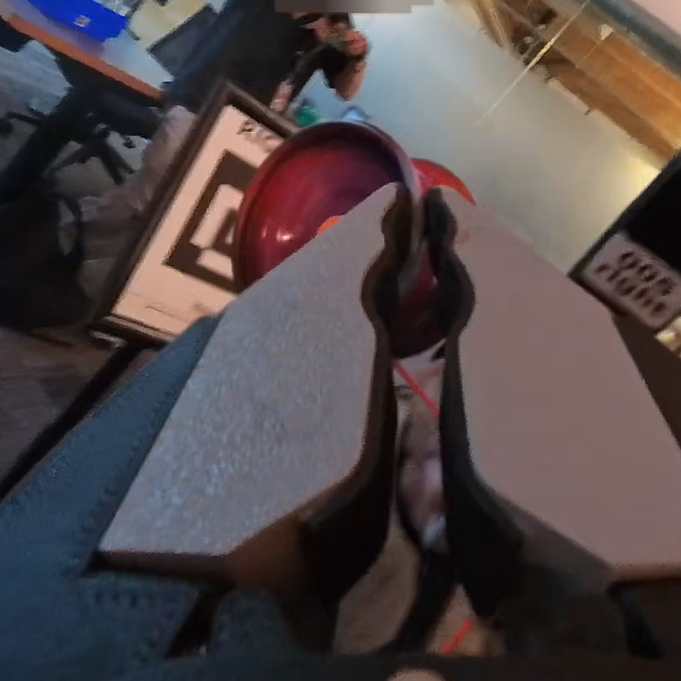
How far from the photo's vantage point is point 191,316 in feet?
2.630

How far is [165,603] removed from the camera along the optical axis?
67mm

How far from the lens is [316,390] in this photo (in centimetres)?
8.6

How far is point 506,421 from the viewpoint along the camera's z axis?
79mm

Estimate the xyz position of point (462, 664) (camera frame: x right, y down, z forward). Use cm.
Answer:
(1.0, 2.5, 5.5)

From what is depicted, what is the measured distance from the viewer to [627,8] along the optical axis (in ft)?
10.120

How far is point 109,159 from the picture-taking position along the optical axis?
3084 millimetres

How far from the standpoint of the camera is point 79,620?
67 mm

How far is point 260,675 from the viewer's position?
0.057m

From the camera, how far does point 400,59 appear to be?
138.43 inches
